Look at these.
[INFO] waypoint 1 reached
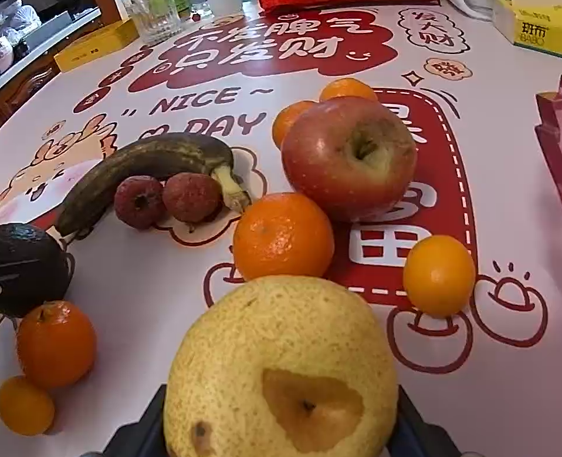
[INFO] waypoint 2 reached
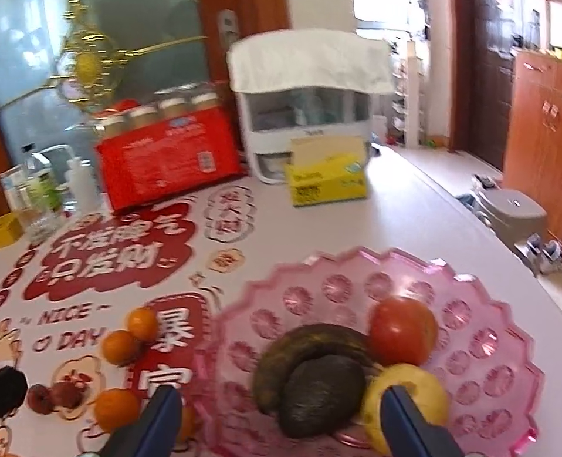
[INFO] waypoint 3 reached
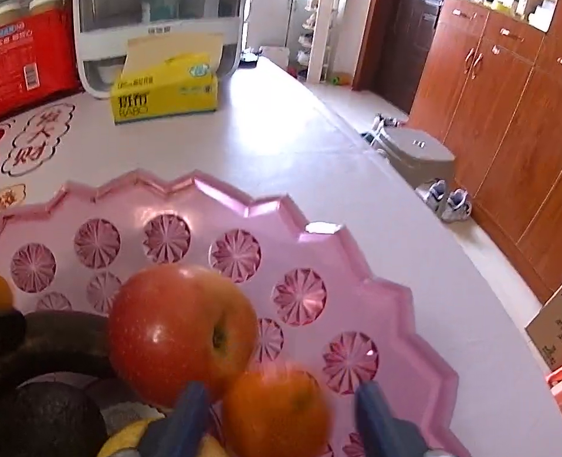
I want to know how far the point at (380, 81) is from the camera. 3009 mm.
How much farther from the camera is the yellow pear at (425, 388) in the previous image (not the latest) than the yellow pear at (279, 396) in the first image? 142 mm.
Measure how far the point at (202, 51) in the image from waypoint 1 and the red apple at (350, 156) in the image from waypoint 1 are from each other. 385 mm.
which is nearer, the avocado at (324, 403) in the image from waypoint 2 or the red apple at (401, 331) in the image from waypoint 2 The avocado.
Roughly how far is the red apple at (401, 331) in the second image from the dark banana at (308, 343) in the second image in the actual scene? 80 mm.
